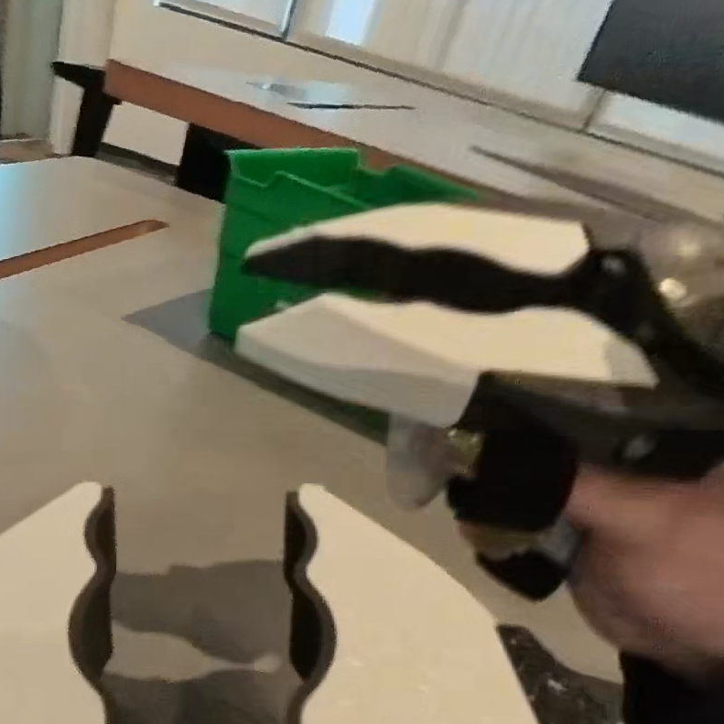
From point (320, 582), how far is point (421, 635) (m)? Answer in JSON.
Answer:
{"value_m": 0.016}
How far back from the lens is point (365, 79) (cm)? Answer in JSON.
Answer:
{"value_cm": 419.7}
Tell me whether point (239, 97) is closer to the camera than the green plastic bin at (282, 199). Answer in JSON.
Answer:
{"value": false}
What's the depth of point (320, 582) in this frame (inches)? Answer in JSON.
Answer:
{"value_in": 3.9}
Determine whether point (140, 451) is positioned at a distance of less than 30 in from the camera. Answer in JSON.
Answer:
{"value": true}
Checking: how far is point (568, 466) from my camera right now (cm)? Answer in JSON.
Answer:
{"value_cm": 19.9}
